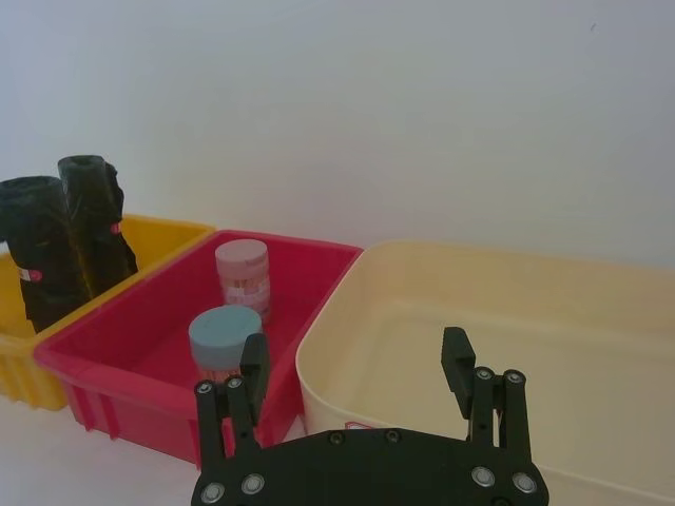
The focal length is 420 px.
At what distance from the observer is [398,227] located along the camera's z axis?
50.2 cm

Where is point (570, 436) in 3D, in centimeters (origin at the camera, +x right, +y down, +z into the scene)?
(17.3, 13.8, 30.8)

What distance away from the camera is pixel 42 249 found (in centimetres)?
33.8

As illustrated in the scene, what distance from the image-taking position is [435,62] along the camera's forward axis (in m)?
0.403

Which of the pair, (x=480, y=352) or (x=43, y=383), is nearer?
(x=43, y=383)

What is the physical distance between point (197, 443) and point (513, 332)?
306 millimetres

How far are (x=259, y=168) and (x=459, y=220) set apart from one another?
0.845 feet

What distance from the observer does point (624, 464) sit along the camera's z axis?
28.9 cm

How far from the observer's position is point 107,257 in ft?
1.417

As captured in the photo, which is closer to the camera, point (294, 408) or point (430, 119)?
point (294, 408)

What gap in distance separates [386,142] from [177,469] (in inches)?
14.31

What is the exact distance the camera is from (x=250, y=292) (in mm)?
393

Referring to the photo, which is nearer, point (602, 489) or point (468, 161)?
point (602, 489)

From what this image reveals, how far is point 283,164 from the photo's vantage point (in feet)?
1.711

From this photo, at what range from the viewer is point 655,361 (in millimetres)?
374

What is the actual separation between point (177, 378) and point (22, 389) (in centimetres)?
11.3

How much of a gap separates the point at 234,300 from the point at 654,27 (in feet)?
1.435

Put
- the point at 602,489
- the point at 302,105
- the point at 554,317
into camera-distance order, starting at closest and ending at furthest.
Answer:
1. the point at 602,489
2. the point at 554,317
3. the point at 302,105

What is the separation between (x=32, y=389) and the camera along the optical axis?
31.6 centimetres

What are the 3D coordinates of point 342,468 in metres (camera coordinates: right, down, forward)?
(0.001, 0.056, 0.106)

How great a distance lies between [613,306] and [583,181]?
12.3 centimetres

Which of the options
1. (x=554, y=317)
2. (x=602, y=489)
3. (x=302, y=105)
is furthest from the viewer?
(x=302, y=105)

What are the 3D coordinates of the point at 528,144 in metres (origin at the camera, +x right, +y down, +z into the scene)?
(0.187, -0.107, 0.407)
